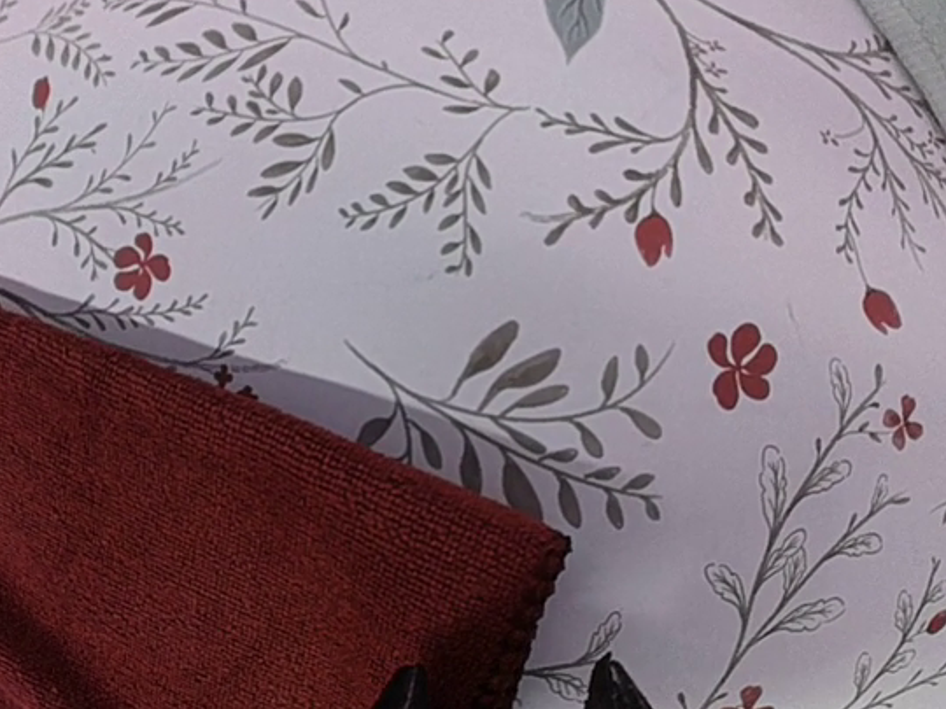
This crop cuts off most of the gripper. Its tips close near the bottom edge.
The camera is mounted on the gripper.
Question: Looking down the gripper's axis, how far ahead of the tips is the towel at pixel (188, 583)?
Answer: 1.5 centimeters

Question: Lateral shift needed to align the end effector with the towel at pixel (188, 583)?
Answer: 6.4 centimeters to the left

